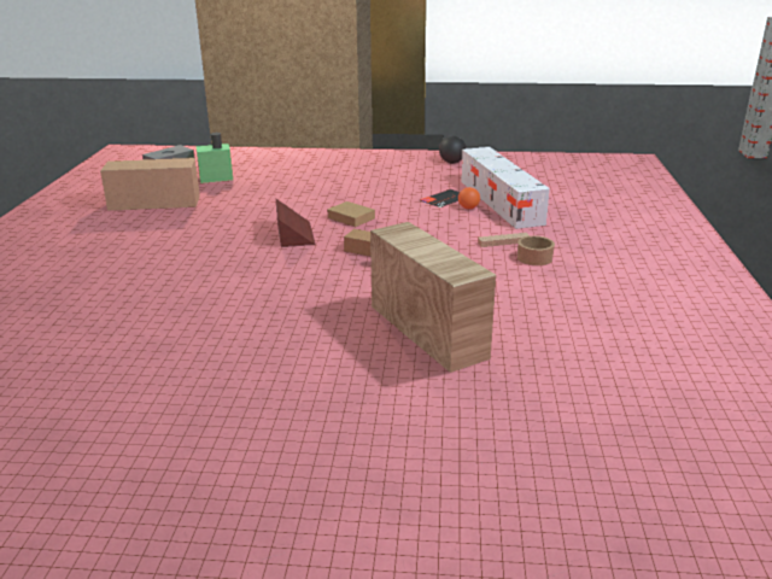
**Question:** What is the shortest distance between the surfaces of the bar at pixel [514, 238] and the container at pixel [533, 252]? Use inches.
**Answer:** approximately 1.3 inches

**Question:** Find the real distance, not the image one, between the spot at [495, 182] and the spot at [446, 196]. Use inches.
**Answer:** approximately 4.5 inches

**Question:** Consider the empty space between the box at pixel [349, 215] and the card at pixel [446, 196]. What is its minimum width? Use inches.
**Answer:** approximately 4.6 inches

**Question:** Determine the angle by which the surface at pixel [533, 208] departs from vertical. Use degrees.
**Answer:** approximately 0 degrees

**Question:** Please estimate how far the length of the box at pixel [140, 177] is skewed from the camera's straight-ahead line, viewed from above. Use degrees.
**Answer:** approximately 84 degrees

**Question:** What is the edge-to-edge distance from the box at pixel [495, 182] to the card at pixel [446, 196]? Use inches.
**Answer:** approximately 0.4 inches

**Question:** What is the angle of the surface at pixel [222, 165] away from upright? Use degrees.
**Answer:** approximately 0 degrees

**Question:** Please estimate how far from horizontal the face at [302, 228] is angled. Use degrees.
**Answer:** approximately 40 degrees

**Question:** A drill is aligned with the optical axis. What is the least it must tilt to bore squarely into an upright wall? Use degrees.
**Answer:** approximately 27 degrees

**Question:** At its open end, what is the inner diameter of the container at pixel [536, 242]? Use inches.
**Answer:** approximately 1.8 inches

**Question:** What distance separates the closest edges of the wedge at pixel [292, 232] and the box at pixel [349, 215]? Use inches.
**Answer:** approximately 1.2 inches

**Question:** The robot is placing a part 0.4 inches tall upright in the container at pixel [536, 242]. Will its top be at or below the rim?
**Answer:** yes

